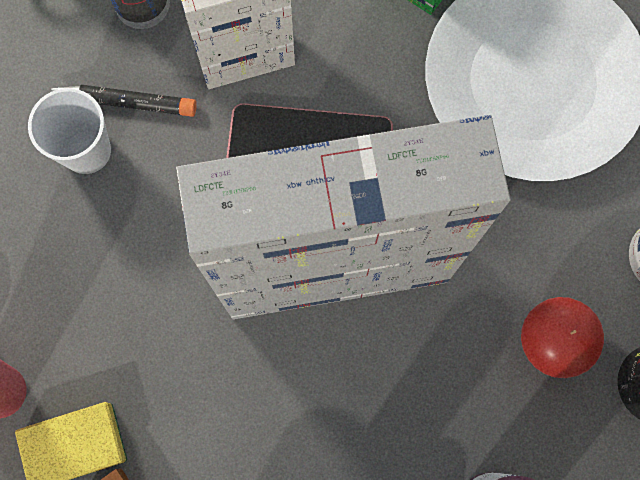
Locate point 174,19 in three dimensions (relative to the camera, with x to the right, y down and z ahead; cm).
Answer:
(-14.7, -22.3, 96.2)

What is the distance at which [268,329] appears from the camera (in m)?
0.90

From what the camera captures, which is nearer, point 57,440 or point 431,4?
point 57,440

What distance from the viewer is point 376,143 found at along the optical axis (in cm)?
61.1

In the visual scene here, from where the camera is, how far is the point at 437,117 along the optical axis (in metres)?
0.92

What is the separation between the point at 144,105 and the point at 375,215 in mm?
403

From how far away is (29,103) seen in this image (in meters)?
0.94

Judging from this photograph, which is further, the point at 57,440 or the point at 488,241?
the point at 488,241

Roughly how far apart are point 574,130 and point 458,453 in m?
0.33

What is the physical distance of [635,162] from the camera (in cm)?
93.0

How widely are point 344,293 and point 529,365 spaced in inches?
7.43

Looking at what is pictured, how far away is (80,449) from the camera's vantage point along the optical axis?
2.772 feet

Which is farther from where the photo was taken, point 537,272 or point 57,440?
point 537,272

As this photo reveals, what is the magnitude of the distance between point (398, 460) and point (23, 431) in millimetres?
338

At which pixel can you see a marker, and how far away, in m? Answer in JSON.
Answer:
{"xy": [139, 100], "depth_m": 0.926}

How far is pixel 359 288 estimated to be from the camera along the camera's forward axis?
0.85m

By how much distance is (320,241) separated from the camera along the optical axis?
627 millimetres

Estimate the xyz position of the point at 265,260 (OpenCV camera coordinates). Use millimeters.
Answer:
(-38, 14, 656)

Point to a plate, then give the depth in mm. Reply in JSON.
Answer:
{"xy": [540, 80], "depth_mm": 944}
